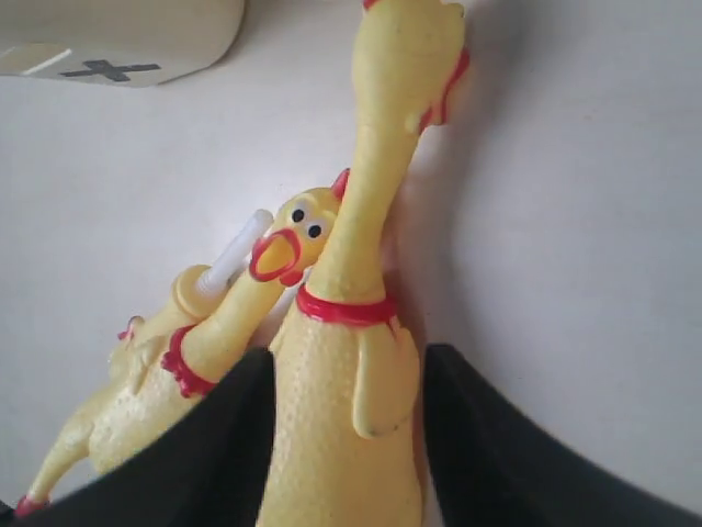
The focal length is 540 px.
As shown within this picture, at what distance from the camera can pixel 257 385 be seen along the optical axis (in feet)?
0.324

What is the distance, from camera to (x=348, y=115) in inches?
11.67

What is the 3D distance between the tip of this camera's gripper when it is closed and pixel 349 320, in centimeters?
11.5

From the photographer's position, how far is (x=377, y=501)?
0.224m

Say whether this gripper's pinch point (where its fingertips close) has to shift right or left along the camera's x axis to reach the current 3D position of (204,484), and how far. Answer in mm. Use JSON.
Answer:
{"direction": "left", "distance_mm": 18}

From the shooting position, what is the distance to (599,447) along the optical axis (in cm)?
22.5

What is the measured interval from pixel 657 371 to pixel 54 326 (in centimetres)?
54.6

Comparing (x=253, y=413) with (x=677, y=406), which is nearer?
(x=253, y=413)

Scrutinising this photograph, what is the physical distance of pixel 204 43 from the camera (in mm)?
333

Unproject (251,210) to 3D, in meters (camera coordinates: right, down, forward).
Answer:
(-0.064, -0.020, 0.353)

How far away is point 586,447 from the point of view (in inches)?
9.01

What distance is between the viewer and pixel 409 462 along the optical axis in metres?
0.239

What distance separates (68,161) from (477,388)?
50.9 centimetres

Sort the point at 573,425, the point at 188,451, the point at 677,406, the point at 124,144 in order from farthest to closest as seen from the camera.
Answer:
the point at 124,144, the point at 573,425, the point at 677,406, the point at 188,451

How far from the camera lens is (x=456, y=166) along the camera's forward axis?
0.843 feet

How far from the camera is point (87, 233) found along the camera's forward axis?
495 mm

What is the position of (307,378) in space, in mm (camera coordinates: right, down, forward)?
(-18, 58, 229)

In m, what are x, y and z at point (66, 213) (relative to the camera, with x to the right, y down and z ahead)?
(-0.270, -0.026, 0.518)

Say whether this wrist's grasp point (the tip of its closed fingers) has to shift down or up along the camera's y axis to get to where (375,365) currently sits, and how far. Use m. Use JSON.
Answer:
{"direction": "down", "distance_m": 0.021}

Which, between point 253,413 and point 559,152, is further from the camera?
point 559,152

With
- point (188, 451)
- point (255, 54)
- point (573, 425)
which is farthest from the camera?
point (255, 54)

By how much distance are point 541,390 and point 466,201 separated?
0.091 metres

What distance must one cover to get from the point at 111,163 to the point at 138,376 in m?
0.207

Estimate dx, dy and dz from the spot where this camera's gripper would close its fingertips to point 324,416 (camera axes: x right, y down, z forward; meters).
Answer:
(-0.010, 0.040, 0.103)

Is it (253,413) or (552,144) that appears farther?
(552,144)

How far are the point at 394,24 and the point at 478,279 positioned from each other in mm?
119

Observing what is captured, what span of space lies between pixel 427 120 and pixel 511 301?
90 mm
